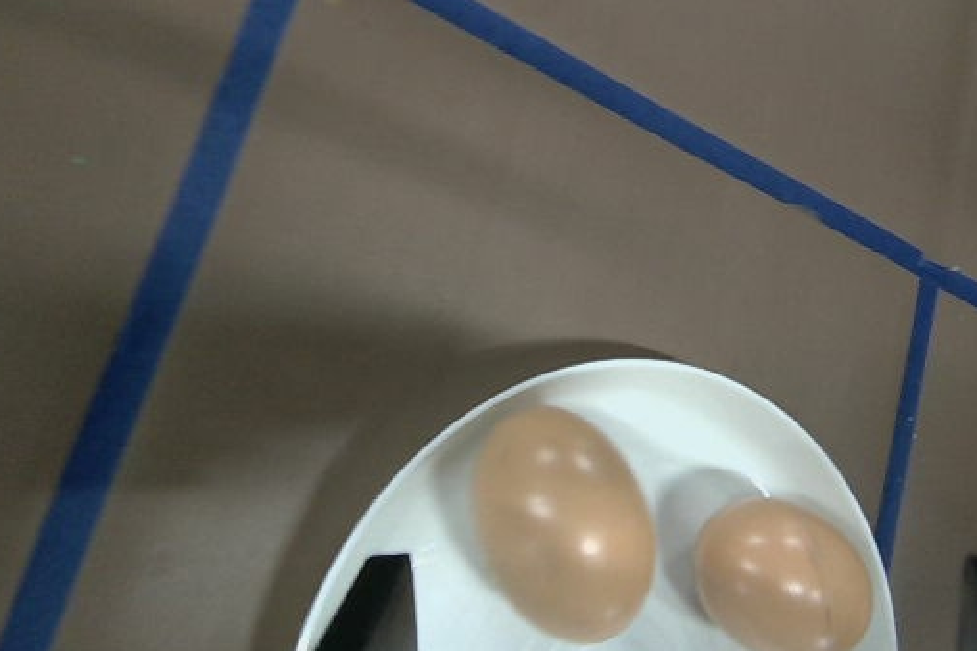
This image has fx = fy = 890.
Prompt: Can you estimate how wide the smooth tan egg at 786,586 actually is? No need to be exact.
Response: 54mm.

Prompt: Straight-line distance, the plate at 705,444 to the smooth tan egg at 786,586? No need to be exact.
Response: 46mm.

